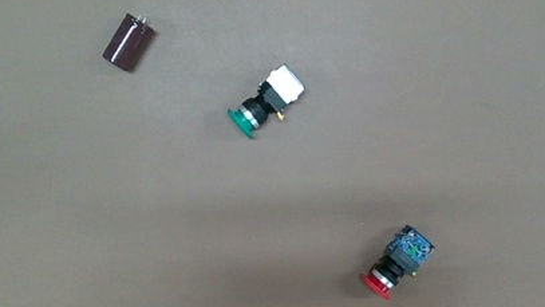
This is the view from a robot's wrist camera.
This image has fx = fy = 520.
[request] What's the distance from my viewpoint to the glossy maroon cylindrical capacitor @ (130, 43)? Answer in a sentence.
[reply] The camera is separated from the glossy maroon cylindrical capacitor @ (130, 43) by 51.4 cm.
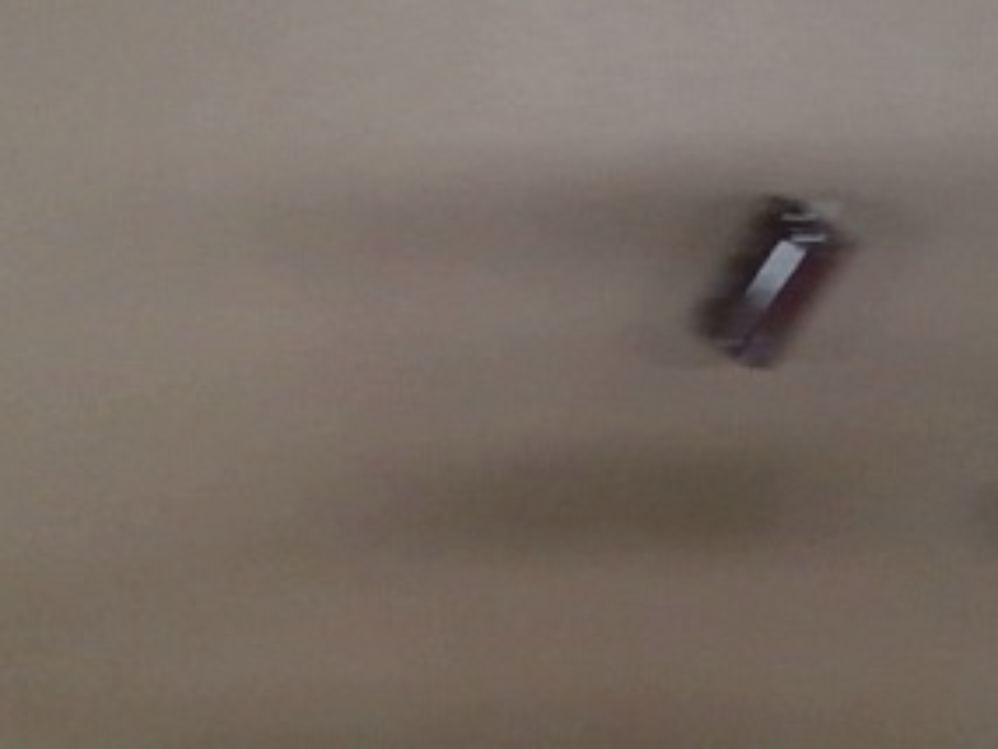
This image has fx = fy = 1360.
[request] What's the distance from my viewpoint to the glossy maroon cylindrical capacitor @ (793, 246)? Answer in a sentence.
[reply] The camera is separated from the glossy maroon cylindrical capacitor @ (793, 246) by 42.3 cm.
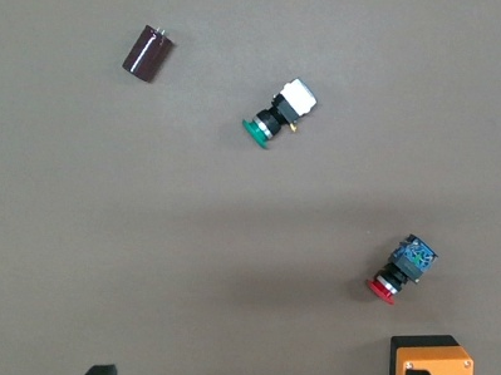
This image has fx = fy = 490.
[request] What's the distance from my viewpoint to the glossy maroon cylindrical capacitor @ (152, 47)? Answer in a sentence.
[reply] The camera is separated from the glossy maroon cylindrical capacitor @ (152, 47) by 49.6 cm.
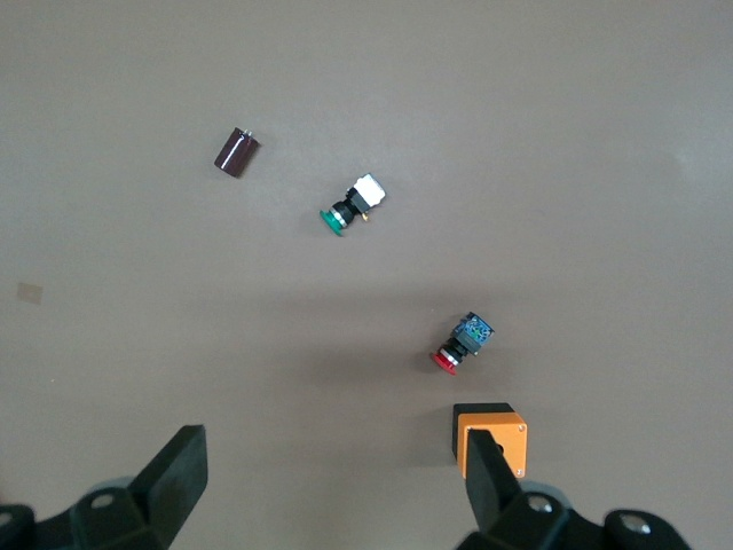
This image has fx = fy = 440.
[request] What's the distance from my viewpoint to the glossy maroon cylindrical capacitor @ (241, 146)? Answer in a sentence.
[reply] The camera is separated from the glossy maroon cylindrical capacitor @ (241, 146) by 51.4 cm.
